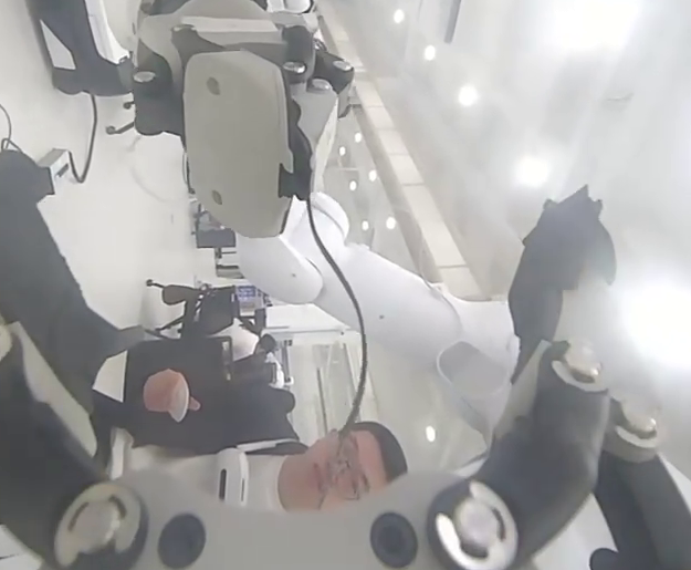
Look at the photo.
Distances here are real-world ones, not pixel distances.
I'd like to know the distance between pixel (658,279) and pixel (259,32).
16.6 feet.
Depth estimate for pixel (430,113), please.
20.7 feet.
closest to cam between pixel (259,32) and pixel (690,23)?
Pixel (259,32).
